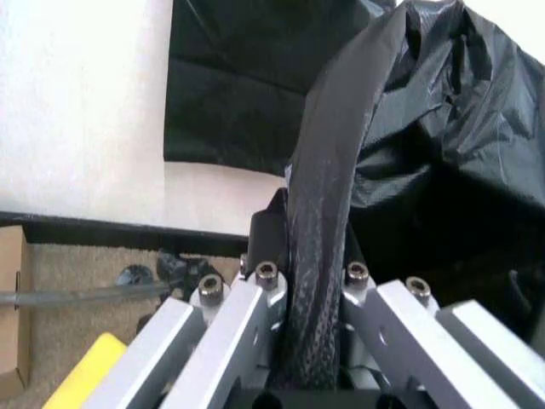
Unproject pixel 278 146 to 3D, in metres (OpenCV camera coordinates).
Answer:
(0.012, -0.074, 0.461)

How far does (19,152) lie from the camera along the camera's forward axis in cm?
39.8

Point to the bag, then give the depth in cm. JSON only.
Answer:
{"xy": [319, 196], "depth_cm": 9.7}

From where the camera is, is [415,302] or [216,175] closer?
[415,302]

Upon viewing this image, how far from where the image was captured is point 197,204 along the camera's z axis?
1.770 ft

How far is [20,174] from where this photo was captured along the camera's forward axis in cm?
41.8

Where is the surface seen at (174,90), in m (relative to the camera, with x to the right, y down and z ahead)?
(-0.132, -0.117, 0.371)

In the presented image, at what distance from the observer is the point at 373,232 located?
0.164 m

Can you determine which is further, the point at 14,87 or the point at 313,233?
the point at 14,87

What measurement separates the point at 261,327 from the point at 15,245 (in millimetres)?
522

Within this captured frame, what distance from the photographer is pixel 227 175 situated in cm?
51.6

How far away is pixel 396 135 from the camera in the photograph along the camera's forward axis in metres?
0.150

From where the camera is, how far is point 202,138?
41.6cm

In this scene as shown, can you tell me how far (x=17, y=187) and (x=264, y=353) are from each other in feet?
1.737

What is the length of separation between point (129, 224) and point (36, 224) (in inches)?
5.64

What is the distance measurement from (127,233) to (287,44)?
1.299ft

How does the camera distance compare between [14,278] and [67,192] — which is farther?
[67,192]

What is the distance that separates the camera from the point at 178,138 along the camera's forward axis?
404 millimetres
